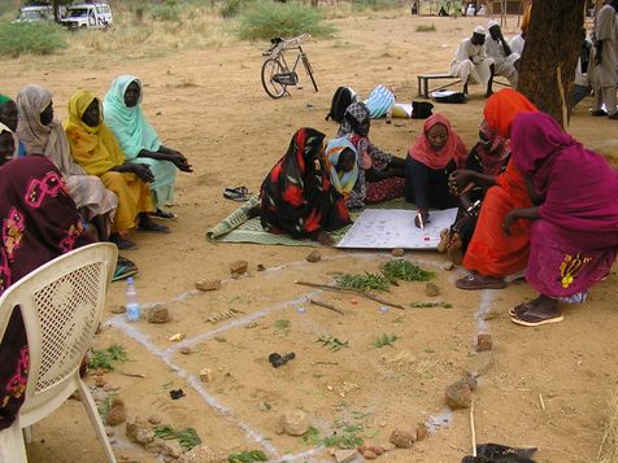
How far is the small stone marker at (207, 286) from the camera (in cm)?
466.0
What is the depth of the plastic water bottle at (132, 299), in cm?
452.0
